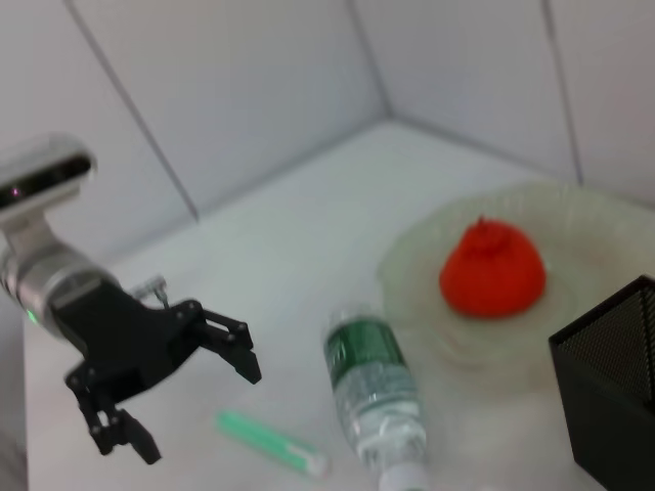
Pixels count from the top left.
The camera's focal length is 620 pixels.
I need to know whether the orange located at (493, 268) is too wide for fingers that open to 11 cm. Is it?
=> No.
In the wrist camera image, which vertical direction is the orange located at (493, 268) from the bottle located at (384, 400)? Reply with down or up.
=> Up.
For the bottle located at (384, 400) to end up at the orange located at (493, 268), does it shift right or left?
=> Right.
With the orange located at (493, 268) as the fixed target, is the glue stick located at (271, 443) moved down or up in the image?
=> Up.
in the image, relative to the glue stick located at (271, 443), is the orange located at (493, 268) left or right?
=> Right.
